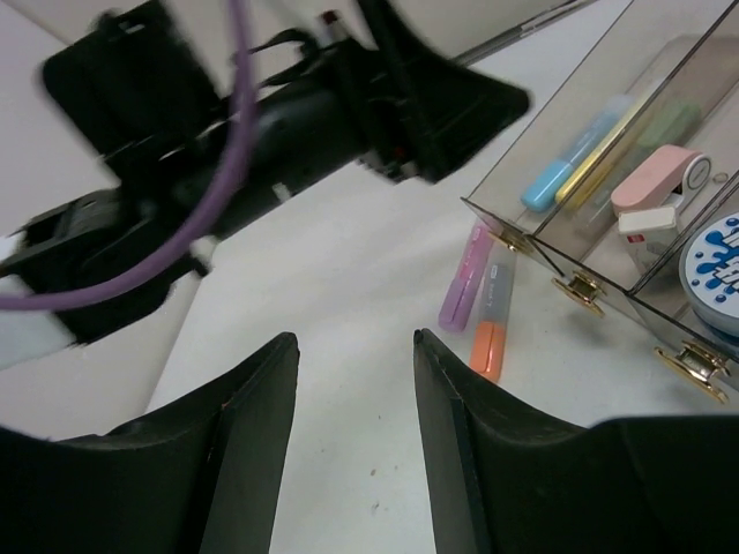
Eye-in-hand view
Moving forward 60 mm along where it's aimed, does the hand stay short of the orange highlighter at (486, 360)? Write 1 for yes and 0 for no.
1
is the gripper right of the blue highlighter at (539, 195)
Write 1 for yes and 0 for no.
0
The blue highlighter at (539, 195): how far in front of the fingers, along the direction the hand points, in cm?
About 20.7 cm, forward only.
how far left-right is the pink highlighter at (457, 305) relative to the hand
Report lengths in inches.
3.0 in right, roughly.
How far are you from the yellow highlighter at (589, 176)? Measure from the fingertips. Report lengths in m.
About 0.243 m straight-line.
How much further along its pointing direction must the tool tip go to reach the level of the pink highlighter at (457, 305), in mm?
I'd say 147 mm.
